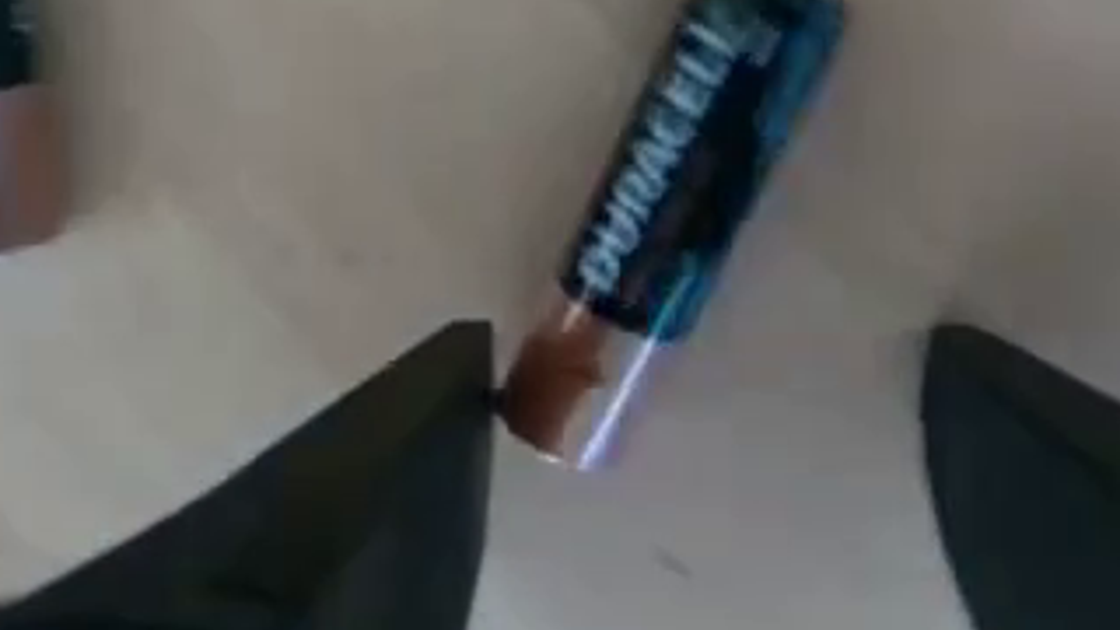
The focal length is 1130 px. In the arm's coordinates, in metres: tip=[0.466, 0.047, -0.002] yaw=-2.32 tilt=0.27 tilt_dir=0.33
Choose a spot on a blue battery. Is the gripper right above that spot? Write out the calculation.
Blue battery: at (673, 204)
Going straight down, the gripper lands at: (724, 358)
Error right in the picture: about -0.003 m
Error up in the picture: about 0.019 m
Picture right, in the arm's axes = (cos(yaw), sin(yaw)) = (cos(-2.32), sin(-2.32)) = (-0.681, -0.732)
Picture up, in the arm's axes = (-sin(yaw), cos(yaw)) = (0.732, -0.681)
Move = error right * picture right + error up * picture up = -0.003 * (-0.681, -0.732) + 0.019 * (0.732, -0.681) = (0.016, -0.011) m
Goal = tip + move = (0.466, 0.047) + (0.016, -0.011) = (0.482, 0.036) m
Distance to move = sqrt(0.016^2 + (-0.011)^2) = 0.019 m
Lined up (within 0.02 m)? 0.019 < 0.02, so yes
